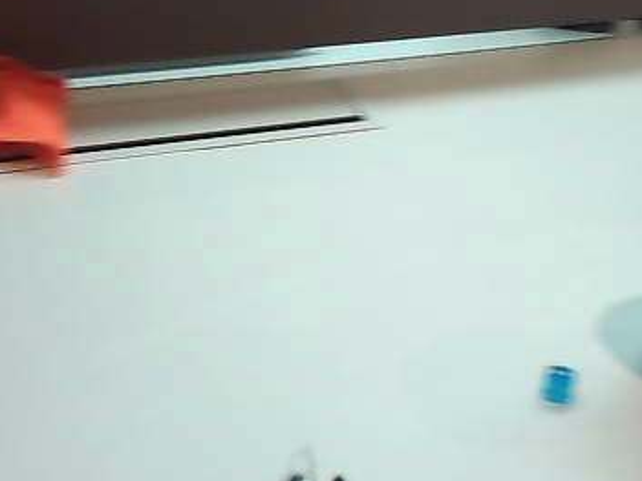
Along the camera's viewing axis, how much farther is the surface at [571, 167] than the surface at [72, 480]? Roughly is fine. 219 millimetres
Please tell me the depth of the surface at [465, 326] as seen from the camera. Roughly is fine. 404 millimetres
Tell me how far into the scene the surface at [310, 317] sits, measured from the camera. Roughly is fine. 416 millimetres
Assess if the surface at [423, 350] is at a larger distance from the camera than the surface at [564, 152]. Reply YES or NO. NO
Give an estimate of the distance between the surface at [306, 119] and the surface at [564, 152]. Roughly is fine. 198 millimetres
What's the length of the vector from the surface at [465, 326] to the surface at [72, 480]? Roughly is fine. 185 millimetres
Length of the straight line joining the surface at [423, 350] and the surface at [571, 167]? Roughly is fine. 227 millimetres
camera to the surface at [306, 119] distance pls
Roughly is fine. 640 millimetres
